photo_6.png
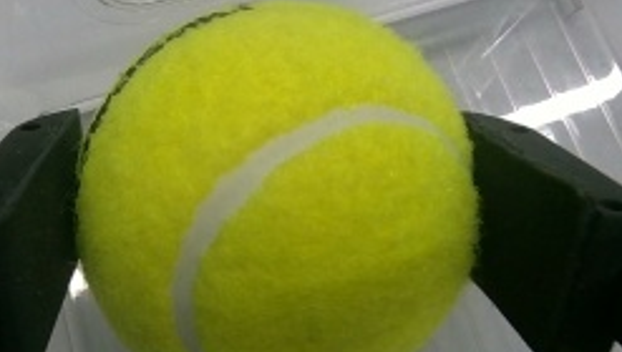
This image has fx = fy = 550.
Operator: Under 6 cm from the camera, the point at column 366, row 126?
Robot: Nope
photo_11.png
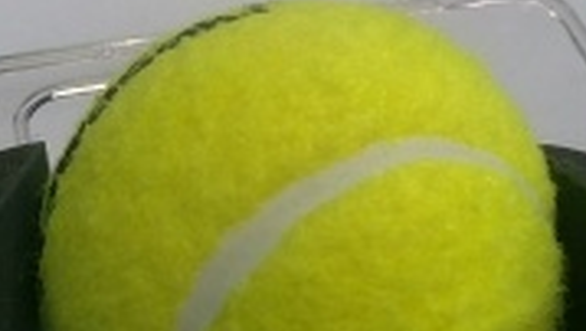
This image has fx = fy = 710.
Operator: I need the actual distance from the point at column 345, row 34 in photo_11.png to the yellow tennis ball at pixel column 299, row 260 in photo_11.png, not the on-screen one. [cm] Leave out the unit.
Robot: 2.8
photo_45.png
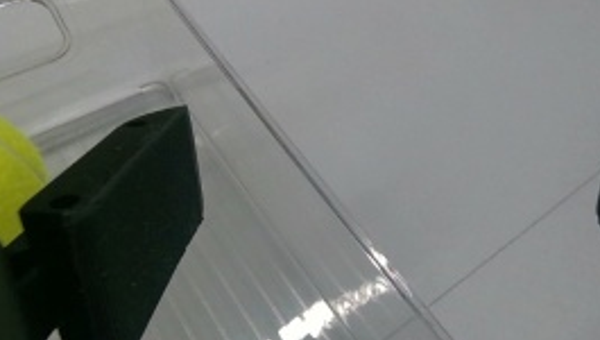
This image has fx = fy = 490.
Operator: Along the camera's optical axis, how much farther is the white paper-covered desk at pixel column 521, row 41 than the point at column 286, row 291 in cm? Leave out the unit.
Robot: 8.6
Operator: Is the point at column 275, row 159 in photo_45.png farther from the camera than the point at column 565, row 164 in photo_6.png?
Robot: Yep
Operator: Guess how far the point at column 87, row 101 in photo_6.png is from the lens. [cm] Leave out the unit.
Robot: 13.6
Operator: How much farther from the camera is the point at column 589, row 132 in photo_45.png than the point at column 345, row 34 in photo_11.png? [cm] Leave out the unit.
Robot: 15.9
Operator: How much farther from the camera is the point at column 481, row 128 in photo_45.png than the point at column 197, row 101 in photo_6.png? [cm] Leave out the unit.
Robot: 16.8
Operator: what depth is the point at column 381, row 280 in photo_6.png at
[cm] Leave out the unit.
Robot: 8.0
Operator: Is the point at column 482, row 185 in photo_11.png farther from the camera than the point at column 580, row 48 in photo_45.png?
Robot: Nope
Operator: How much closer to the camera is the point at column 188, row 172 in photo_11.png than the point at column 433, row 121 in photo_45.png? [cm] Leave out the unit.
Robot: 17.1
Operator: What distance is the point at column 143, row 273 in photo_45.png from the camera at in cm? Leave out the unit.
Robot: 8.2
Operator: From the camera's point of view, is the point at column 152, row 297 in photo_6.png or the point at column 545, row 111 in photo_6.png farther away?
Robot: point at column 545, row 111 in photo_6.png
